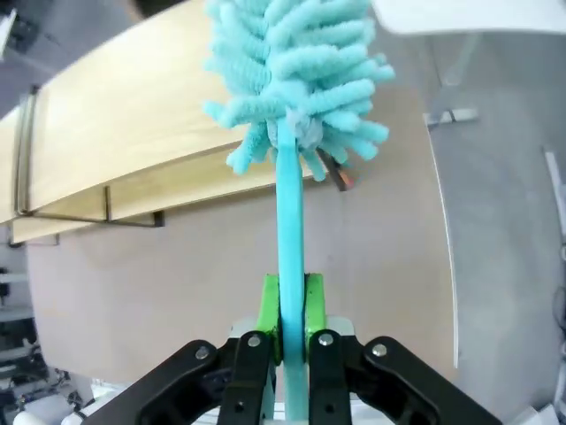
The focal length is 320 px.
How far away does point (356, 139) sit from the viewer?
0.13 m

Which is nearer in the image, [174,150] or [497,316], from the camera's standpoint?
[174,150]

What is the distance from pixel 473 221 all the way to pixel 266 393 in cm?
142.1

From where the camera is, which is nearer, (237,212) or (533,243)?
(237,212)

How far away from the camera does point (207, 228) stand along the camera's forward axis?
0.65m

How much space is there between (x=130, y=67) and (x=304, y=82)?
294 millimetres

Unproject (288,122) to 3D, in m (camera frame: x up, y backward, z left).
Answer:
(0.036, -0.114, -0.002)

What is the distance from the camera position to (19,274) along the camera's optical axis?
1.64 m

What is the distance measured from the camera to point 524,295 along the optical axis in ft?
3.72

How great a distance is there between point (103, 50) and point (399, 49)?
1452 millimetres

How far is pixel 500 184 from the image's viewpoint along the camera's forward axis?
1.20 metres

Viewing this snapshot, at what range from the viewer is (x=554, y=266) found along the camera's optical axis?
1.10 meters

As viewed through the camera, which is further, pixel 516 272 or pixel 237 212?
pixel 516 272

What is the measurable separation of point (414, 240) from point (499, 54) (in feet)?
4.57

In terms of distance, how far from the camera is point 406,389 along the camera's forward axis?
0.263 ft

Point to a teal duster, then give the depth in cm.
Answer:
(295,80), 11.2 cm

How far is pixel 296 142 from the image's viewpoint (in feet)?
0.39

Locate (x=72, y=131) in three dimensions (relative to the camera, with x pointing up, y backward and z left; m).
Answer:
(0.109, -0.326, 0.261)
